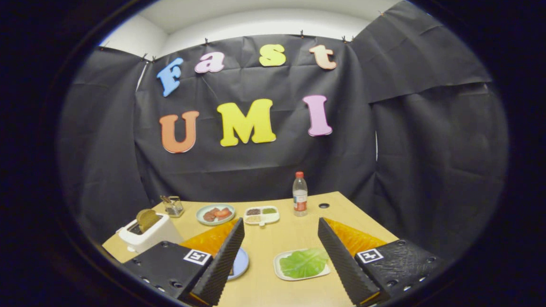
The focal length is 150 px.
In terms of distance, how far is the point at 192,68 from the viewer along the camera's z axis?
0.869 m

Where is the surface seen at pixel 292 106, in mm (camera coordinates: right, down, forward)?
(125, -356, 953)

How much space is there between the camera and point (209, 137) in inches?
37.05

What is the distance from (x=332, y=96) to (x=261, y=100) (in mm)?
478

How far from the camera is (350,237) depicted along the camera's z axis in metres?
0.089

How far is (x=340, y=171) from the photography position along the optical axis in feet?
3.271

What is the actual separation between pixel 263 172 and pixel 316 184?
0.379 meters

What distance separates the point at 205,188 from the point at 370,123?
123.8cm

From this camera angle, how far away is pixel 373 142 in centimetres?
88.7

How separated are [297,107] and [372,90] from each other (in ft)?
1.845

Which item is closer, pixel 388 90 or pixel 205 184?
pixel 388 90

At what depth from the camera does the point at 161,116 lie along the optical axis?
873 millimetres

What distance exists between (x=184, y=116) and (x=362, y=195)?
1442 mm

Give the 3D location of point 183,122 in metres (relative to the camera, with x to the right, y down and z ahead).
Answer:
(-0.632, -0.243, 0.913)

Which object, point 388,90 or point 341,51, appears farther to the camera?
point 341,51

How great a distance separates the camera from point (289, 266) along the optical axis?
1.024 feet

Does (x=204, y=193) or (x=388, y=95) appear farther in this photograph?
(x=204, y=193)

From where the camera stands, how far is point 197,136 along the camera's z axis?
3.051 ft

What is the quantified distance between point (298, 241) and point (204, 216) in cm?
46.2

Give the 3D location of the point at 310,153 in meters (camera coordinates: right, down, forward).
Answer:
(0.246, 0.000, 0.984)

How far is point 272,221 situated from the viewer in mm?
592
